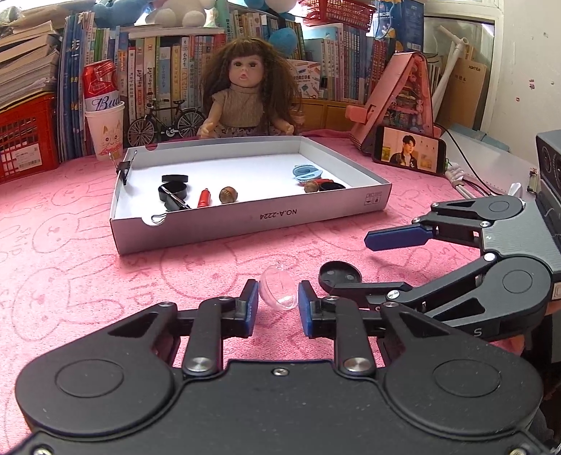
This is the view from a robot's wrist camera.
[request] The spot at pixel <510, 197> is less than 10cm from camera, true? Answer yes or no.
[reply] no
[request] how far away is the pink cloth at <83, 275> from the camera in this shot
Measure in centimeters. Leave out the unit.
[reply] 17.4
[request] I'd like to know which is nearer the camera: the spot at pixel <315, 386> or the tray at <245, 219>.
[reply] spot at pixel <315, 386>
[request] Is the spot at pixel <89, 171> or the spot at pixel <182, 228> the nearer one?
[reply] spot at pixel <182, 228>
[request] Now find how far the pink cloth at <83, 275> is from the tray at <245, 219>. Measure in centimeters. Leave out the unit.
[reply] 15.2
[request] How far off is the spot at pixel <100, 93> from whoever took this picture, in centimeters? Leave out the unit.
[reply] 33.5
